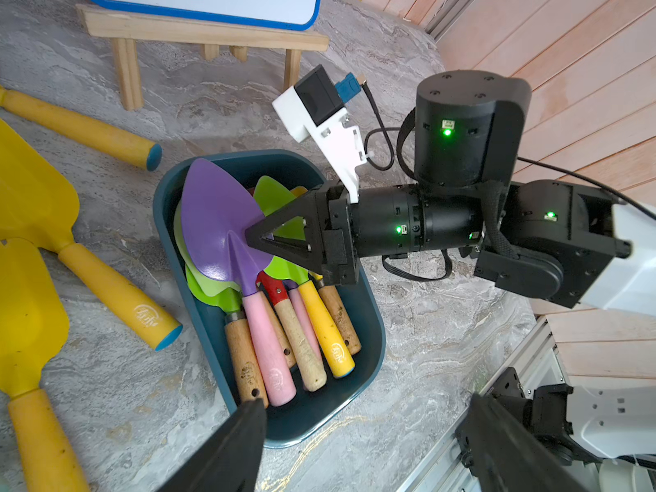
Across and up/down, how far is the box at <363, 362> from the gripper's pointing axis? left 0.4 centimetres; down 14.9 centimetres
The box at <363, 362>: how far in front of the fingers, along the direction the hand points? 15.5 centimetres
